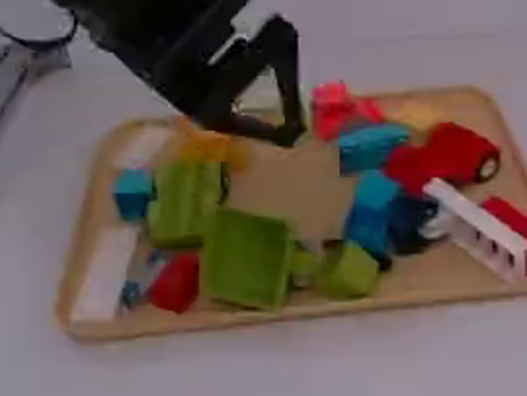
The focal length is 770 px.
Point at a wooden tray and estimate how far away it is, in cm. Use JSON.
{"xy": [295, 184], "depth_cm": 67.0}
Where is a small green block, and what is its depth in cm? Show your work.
Pixel: (348, 276)
Edge pixels: (324, 261), (376, 288)
Apparent size = sqrt((376 - 324)^2 + (288 - 261)^2) = 59 px
Actual size ≈ 4.2 cm
Depth = focal length * actual size / apparent size = 770 * 4.2 / 59 = 54.8 cm
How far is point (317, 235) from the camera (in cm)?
61.6
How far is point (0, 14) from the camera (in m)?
0.847
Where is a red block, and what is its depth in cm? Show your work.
Pixel: (174, 291)
Edge pixels: (164, 308), (196, 254)
Apparent size = sqrt((196 - 164)^2 + (308 - 254)^2) = 63 px
Actual size ≈ 4.4 cm
Depth = focal length * actual size / apparent size = 770 * 4.4 / 63 = 53.8 cm
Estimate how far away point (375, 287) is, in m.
0.564
